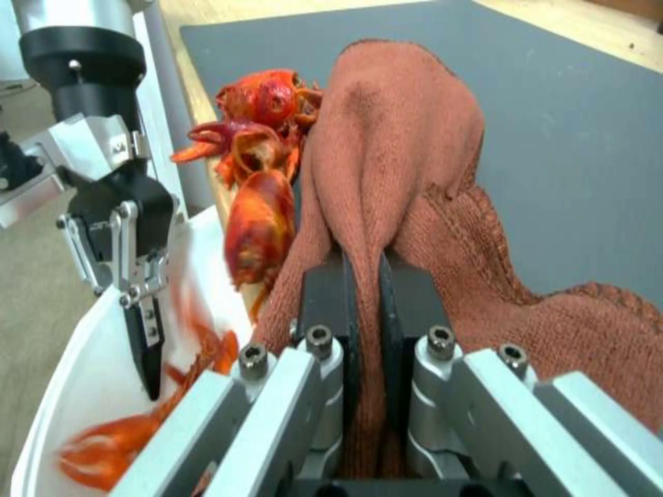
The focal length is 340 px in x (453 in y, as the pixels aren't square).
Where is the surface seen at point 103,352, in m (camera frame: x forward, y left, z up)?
(0.220, 0.151, -0.051)

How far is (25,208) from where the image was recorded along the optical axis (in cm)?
17.9

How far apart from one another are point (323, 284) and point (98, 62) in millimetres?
200

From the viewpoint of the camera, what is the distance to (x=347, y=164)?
132 millimetres

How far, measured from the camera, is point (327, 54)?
326 millimetres

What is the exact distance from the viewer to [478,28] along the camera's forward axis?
403 millimetres

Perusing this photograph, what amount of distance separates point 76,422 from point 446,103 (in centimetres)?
24.7

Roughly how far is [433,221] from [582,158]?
17.1 centimetres

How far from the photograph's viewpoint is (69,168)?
193 millimetres

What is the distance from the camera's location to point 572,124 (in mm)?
265

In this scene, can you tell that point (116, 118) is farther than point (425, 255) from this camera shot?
Yes

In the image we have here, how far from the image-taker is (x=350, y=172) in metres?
0.130

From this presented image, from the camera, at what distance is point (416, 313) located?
0.093 meters

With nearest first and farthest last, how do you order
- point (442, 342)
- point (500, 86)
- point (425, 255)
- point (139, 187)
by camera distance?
point (442, 342) → point (425, 255) → point (139, 187) → point (500, 86)

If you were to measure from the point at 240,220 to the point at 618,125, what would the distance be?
298 millimetres

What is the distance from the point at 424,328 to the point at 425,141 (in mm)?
80

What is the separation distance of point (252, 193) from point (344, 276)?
0.071 metres

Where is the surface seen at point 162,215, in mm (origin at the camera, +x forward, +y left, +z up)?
(224, 114, 18)

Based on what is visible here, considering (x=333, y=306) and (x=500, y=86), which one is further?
(x=500, y=86)

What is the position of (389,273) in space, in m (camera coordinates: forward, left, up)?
(0.109, -0.019, -0.006)

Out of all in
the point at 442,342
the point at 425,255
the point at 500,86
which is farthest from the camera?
the point at 500,86

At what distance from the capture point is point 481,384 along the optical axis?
0.069m

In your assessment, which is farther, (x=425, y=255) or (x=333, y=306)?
(x=425, y=255)
